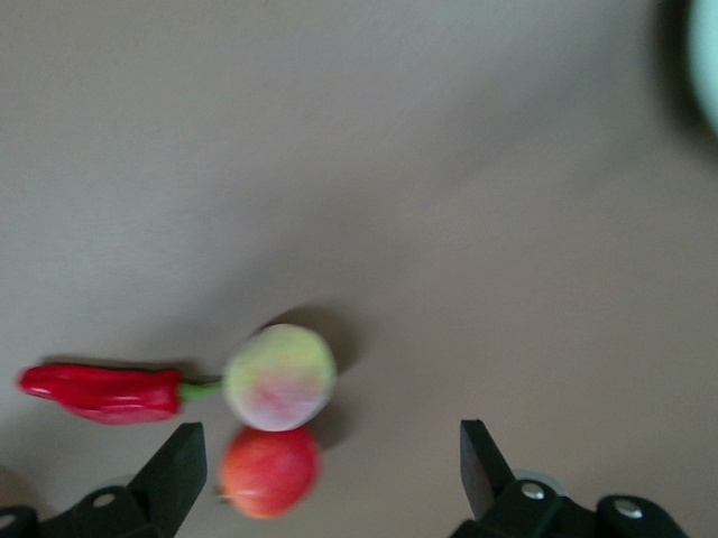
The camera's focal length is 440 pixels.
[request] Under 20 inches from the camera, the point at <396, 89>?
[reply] yes
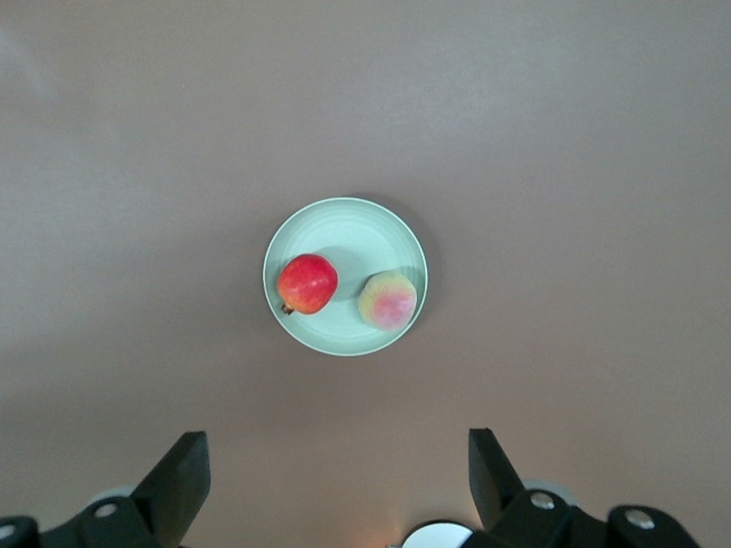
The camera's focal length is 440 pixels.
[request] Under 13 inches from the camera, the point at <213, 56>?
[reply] no
